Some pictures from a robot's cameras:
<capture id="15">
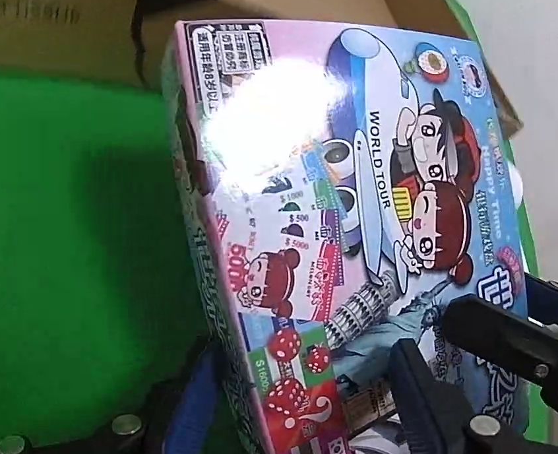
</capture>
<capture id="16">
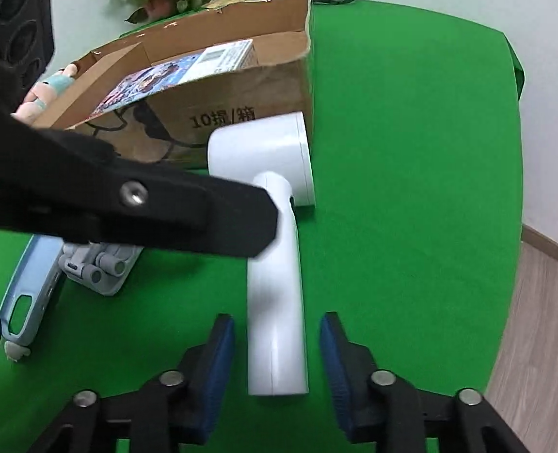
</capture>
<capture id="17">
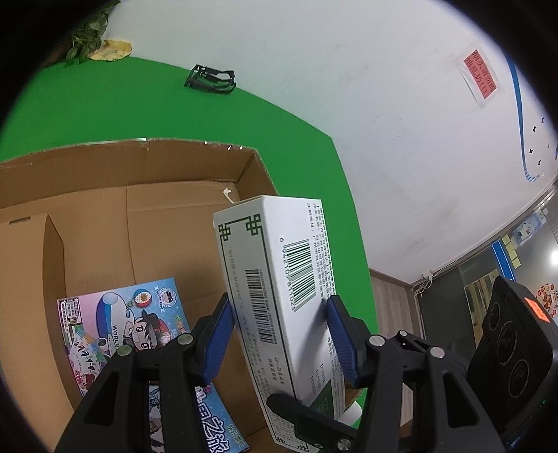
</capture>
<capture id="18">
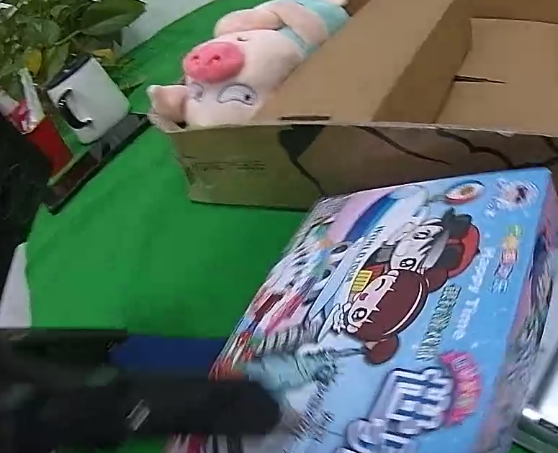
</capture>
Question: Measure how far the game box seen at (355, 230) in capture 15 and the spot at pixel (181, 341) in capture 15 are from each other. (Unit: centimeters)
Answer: 7.9 centimeters

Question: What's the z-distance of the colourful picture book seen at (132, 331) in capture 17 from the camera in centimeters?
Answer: 13.2 centimeters

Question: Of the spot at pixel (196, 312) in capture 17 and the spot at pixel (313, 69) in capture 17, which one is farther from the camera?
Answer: the spot at pixel (313, 69) in capture 17

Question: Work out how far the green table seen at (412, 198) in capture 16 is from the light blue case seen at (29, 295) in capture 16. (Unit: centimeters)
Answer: 26.5 centimeters

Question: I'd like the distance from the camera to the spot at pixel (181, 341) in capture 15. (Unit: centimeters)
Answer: 14.8 centimeters

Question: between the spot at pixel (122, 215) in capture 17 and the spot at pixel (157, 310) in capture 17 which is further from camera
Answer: the spot at pixel (122, 215) in capture 17

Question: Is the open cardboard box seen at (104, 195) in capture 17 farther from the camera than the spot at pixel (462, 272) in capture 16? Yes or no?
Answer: yes

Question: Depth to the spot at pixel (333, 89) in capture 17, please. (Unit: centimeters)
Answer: 58.2 centimeters

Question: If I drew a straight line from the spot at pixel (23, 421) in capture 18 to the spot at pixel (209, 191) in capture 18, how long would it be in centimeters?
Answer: 23.4 centimeters

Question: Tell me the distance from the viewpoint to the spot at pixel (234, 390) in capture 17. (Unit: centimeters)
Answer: 18.0 centimeters

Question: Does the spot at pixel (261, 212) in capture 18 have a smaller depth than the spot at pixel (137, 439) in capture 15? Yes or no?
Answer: no

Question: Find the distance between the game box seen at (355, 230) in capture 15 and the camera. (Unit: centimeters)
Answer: 12.0 centimeters

